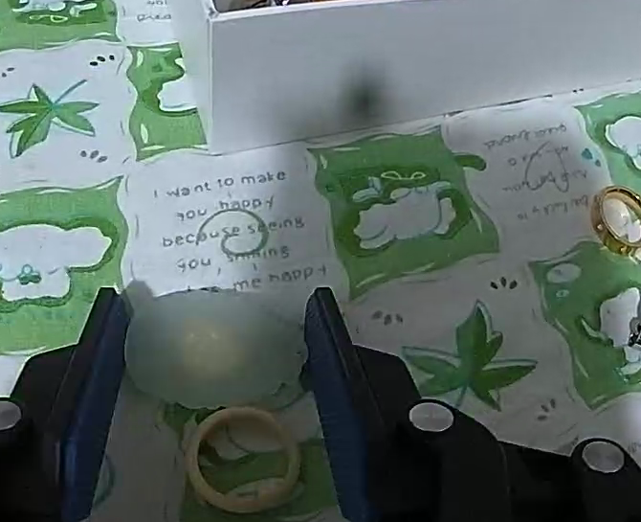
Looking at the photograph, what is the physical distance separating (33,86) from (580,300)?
0.16 m

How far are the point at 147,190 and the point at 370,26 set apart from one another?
0.07 metres

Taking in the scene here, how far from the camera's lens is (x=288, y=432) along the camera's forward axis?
4.74 inches

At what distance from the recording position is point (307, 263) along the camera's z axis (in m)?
0.14

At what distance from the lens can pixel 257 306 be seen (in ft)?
0.43

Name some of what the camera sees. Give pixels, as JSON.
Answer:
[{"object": "gold ring", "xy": [623, 220]}, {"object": "cream ring", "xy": [242, 459]}]

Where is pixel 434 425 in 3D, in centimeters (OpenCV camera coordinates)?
(1.8, 2.5, 8.6)

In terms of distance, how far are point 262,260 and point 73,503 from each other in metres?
0.08

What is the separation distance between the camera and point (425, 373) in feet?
0.43

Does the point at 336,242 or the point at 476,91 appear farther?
the point at 476,91

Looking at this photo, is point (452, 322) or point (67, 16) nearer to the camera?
point (452, 322)

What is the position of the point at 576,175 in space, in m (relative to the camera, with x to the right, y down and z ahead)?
(0.079, -0.023, 0.167)

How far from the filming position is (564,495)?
0.252ft

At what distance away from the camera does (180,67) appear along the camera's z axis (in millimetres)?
165

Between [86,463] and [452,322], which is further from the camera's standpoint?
[452,322]

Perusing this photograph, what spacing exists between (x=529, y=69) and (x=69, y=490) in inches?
6.36

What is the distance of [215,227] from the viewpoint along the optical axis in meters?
0.14

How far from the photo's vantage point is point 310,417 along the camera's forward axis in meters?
0.12
